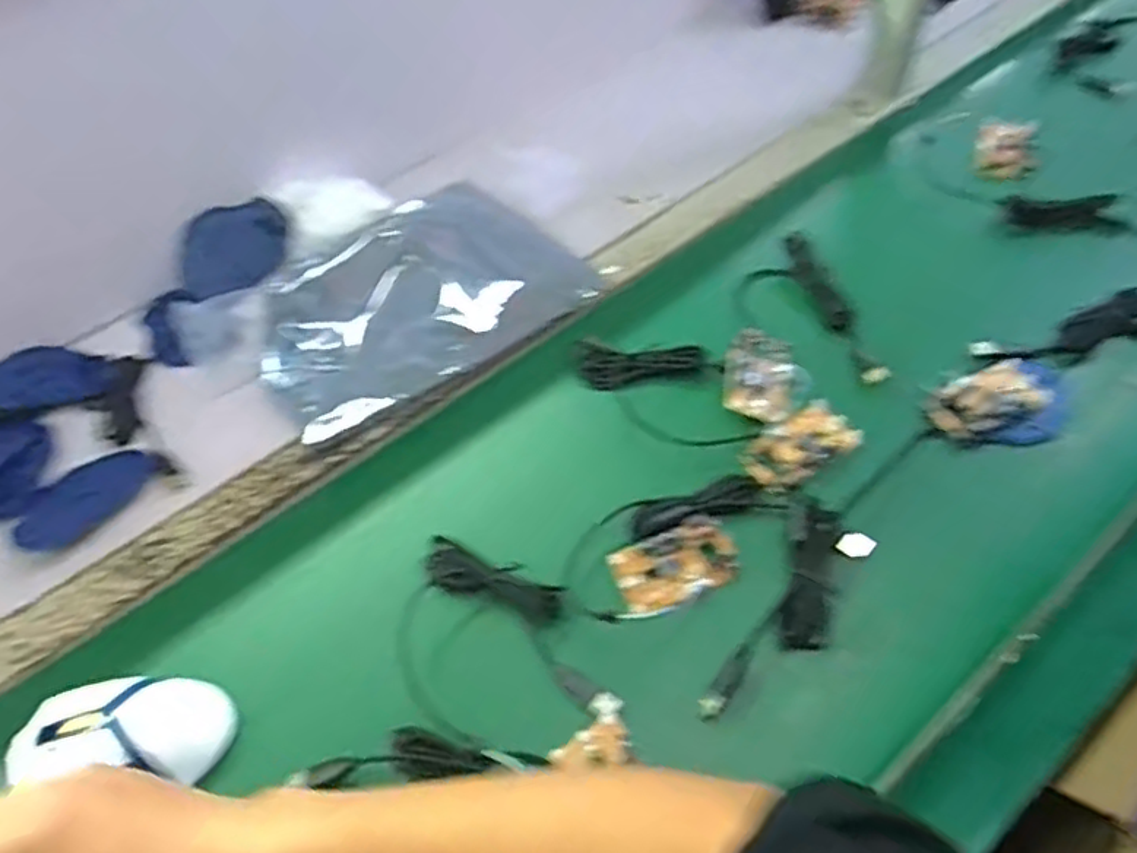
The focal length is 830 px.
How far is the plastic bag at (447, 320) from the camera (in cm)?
68.5
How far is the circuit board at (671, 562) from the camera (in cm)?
53.9
